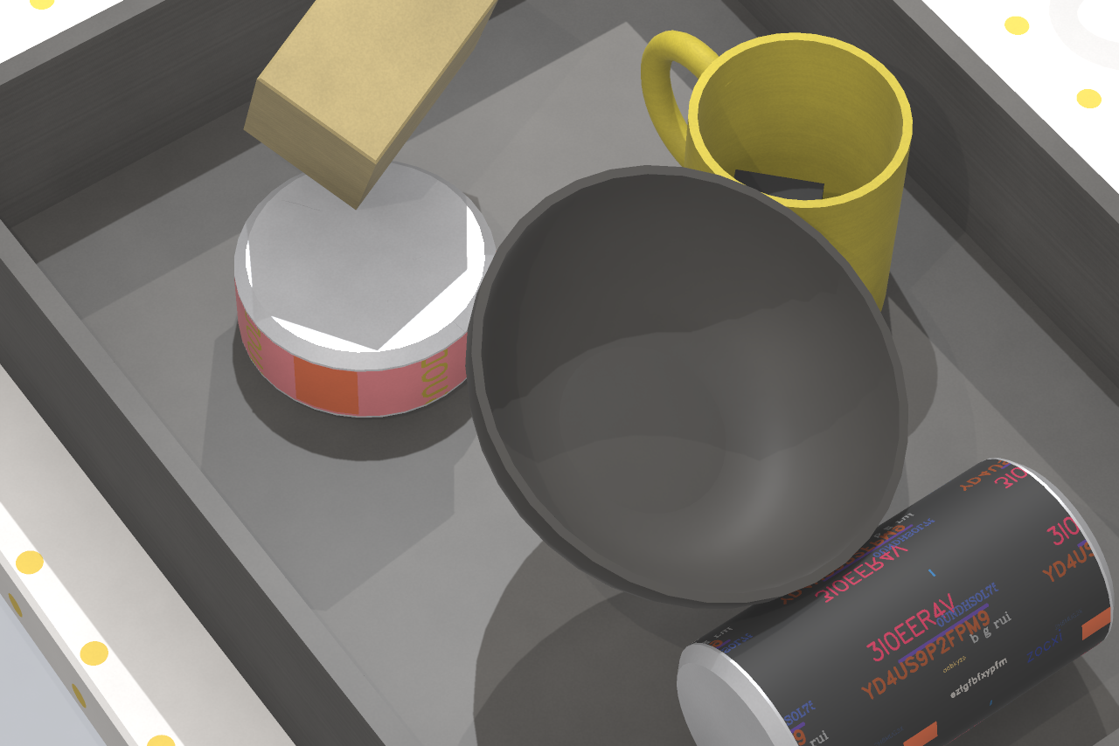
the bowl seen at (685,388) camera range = 1.11m
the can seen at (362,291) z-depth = 1.15m
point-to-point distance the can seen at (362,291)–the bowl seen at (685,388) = 0.11m
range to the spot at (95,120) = 1.19m
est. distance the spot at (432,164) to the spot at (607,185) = 0.15m
